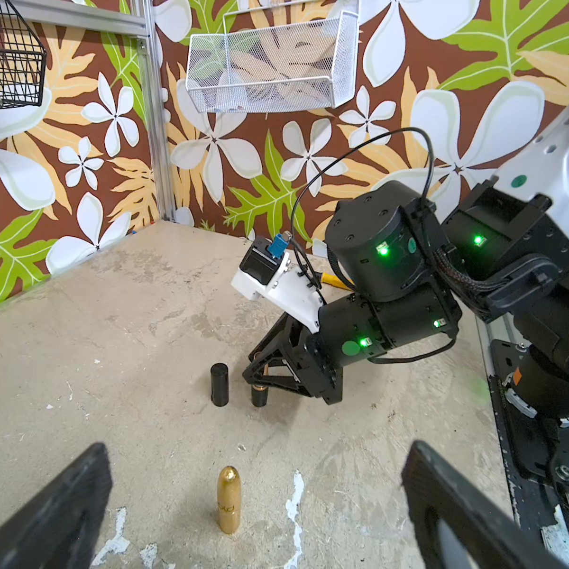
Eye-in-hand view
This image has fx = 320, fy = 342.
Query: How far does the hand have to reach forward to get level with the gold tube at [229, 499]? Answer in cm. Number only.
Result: 8.5
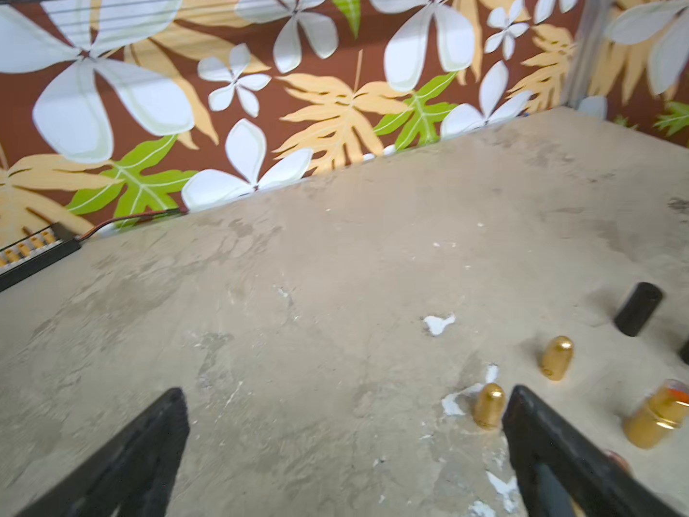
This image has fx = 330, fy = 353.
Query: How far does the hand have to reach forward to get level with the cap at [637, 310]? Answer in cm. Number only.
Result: 15.8
